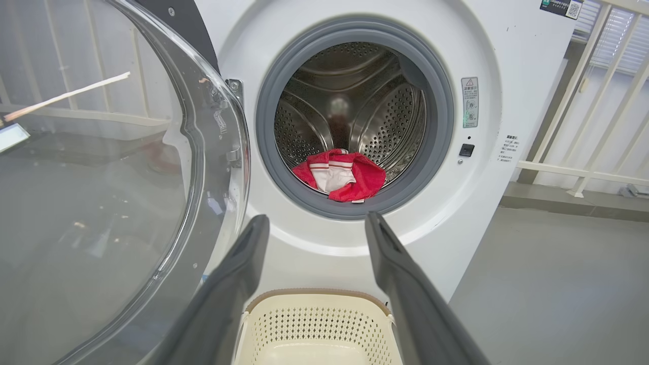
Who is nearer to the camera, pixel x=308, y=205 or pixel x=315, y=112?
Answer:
pixel x=308, y=205
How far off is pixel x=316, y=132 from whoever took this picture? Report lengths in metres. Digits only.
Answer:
0.70
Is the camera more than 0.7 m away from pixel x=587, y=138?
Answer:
yes
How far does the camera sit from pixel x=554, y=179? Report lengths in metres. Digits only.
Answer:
1.33
